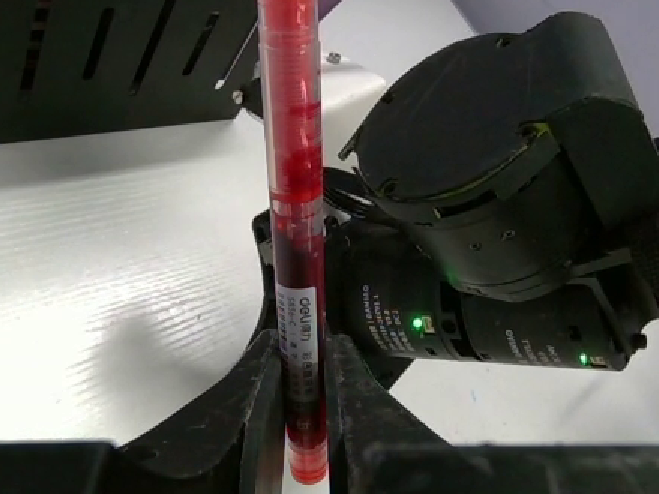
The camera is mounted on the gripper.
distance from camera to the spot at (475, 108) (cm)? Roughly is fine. 15 centimetres.
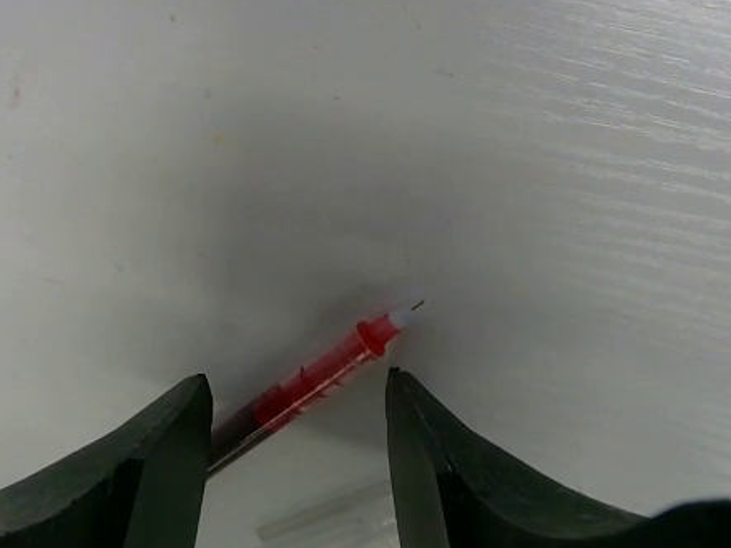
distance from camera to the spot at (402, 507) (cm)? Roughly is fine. 12 centimetres.
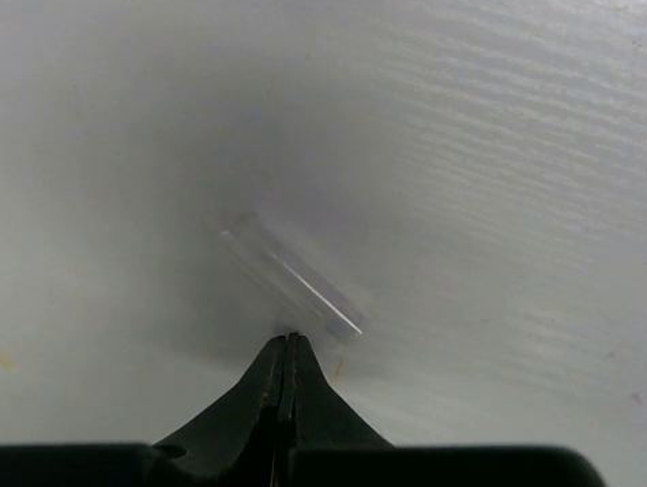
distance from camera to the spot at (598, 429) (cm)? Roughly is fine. 15 centimetres.
